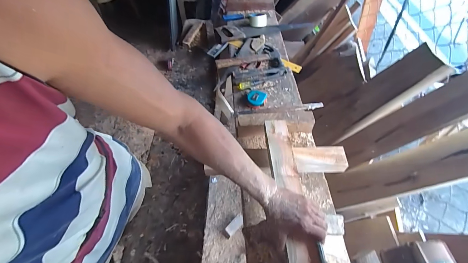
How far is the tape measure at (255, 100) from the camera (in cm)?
92.3
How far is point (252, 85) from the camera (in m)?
0.976
